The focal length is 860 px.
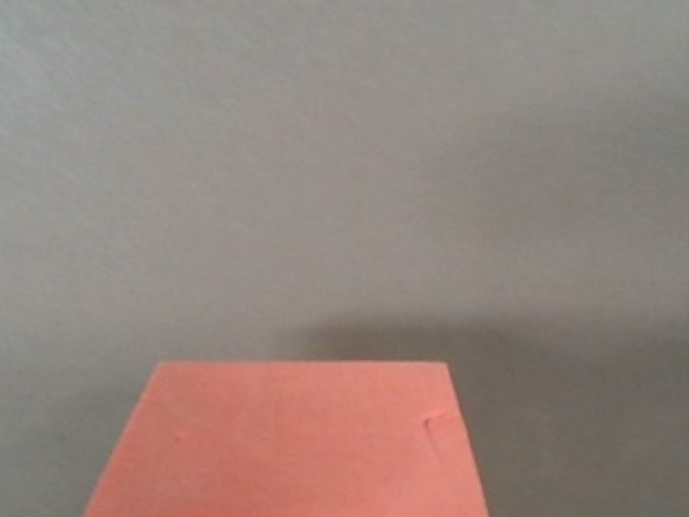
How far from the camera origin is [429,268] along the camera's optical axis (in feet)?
0.72

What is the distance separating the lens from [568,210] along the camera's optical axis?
0.21 m

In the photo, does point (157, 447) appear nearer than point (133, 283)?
Yes

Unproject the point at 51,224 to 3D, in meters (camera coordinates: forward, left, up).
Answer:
(0.219, 0.075, 0.009)

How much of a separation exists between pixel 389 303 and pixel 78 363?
0.08 m

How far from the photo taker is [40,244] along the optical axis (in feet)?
0.72

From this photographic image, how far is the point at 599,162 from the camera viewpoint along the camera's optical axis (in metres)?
0.21

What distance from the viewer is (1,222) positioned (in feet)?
0.72

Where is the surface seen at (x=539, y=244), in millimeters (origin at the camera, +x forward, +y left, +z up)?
(216, -49, 4)

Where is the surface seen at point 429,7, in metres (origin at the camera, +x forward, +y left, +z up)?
(0.206, -0.020, 0.060)

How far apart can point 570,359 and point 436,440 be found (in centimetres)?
8.6

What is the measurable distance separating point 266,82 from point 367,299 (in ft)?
0.20

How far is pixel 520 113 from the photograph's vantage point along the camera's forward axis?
21.1cm

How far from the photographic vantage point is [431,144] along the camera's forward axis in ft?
0.70

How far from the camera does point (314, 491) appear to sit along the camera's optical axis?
131 mm

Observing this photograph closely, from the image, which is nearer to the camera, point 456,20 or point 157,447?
point 157,447

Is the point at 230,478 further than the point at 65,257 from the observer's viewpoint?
No

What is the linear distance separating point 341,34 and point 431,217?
5.0 cm

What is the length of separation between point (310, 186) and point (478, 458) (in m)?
0.09

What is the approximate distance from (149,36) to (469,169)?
8.5 centimetres

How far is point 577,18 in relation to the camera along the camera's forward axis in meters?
0.21
